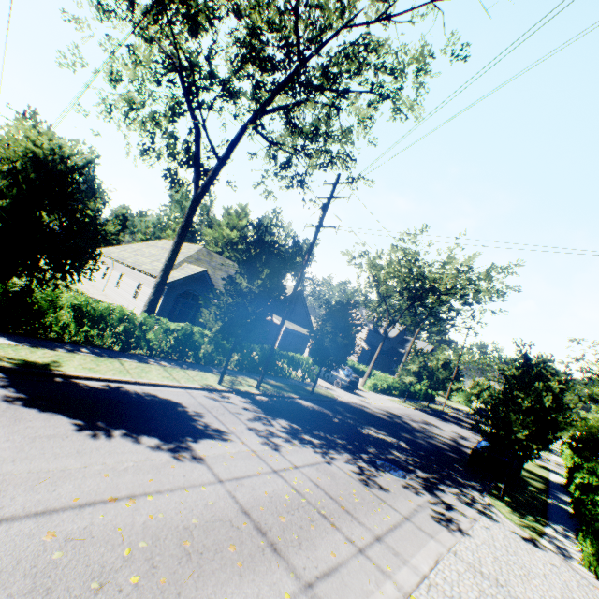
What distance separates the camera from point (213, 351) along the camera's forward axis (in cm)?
1688

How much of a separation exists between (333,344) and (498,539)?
1067 centimetres

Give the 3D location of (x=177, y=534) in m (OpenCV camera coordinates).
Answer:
(-1.95, 3.76, 4.79)

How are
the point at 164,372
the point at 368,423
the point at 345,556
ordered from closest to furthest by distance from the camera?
1. the point at 345,556
2. the point at 164,372
3. the point at 368,423

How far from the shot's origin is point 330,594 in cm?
473

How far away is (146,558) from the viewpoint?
4.20 meters

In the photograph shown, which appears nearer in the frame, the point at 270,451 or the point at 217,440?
the point at 217,440

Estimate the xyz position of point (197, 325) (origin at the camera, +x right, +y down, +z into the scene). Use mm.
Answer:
(-8519, 2159, 25125)

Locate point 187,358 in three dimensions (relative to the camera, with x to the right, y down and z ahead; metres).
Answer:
(-5.62, 2.98, 15.04)

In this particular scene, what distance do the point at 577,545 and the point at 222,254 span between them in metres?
64.4

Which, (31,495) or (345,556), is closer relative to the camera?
(31,495)

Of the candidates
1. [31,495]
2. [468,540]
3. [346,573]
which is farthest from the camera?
[468,540]

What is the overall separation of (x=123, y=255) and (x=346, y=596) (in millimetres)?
33889

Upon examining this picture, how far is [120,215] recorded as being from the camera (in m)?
59.2

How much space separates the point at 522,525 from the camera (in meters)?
10.4

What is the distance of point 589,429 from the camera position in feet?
74.5

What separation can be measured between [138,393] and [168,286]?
574 inches

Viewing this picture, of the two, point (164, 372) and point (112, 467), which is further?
point (164, 372)

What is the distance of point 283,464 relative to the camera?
8422 millimetres

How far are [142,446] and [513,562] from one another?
9794 millimetres

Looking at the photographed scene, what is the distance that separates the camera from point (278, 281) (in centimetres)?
1332

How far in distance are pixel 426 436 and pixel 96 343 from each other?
19.5 meters

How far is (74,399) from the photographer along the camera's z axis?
774 cm
